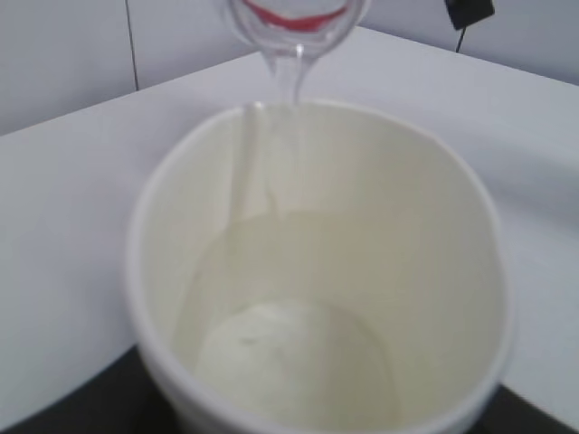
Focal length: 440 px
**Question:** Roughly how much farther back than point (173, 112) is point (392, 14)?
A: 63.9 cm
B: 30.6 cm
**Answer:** B: 30.6 cm

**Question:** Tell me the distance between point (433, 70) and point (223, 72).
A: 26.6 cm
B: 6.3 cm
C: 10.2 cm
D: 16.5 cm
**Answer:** A: 26.6 cm

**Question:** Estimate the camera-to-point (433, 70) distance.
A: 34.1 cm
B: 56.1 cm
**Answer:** B: 56.1 cm

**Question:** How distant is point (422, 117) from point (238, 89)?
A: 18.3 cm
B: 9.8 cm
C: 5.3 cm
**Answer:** A: 18.3 cm

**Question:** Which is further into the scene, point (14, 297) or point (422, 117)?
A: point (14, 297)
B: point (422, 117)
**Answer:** B: point (422, 117)

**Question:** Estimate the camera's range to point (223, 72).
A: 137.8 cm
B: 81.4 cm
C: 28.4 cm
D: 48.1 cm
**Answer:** D: 48.1 cm

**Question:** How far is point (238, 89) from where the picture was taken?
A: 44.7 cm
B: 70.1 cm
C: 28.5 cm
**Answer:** A: 44.7 cm

